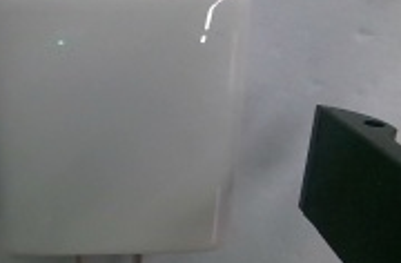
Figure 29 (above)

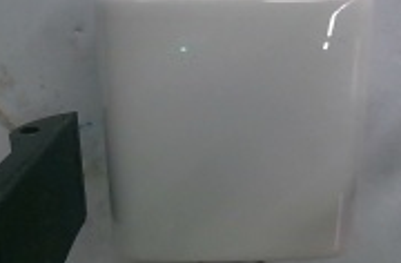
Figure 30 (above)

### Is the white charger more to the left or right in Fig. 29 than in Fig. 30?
Left

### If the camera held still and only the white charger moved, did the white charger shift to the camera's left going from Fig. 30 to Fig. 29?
Yes

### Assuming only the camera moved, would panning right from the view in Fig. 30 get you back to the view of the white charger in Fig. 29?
Yes

